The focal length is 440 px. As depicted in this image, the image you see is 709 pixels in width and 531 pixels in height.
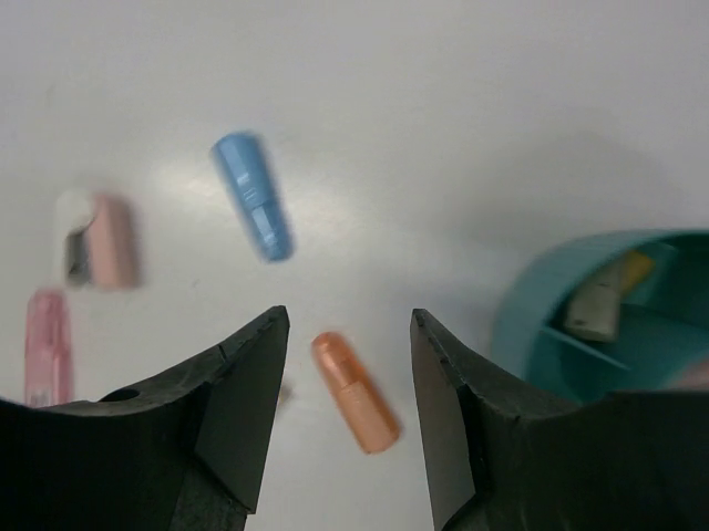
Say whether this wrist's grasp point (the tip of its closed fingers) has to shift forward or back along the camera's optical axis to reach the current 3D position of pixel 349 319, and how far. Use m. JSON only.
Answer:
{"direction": "forward", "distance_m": 0.138}

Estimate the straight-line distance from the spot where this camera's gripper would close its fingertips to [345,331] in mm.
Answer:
141

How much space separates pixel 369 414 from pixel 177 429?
22.6 cm

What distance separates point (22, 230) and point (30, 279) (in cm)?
3.4

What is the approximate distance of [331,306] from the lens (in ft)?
0.941

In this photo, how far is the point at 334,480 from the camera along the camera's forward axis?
0.971 feet

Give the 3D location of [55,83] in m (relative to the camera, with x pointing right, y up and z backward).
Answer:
(-0.207, 0.120, -0.288)

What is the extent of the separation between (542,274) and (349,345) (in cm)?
13.2

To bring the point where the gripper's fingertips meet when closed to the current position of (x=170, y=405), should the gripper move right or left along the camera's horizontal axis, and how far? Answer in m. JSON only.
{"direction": "left", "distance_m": 0.024}

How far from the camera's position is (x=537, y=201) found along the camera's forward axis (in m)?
0.273

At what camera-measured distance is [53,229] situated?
26.9cm

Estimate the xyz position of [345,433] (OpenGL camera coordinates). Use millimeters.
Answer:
(-13, -116, -293)

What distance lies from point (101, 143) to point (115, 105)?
1.06 inches

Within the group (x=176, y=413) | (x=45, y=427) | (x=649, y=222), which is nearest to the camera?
(x=45, y=427)

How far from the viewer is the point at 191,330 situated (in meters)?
0.295

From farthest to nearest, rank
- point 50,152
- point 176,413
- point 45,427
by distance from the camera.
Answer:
point 50,152 → point 176,413 → point 45,427

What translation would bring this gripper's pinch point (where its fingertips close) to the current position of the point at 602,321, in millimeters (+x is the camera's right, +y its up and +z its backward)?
(119, -9, -56)

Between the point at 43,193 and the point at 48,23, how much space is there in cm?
11.2

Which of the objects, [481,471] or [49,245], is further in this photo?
[49,245]

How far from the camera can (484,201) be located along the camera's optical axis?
0.276 metres

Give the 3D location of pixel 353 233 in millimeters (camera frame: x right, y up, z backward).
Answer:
(-7, 18, -282)

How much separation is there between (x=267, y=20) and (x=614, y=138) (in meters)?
0.231

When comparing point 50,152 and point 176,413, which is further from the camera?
point 50,152

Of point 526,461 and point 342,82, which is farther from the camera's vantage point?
point 342,82

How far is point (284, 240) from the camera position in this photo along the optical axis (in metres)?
0.279

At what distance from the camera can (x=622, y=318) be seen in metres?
0.223

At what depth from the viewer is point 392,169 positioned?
0.278 meters
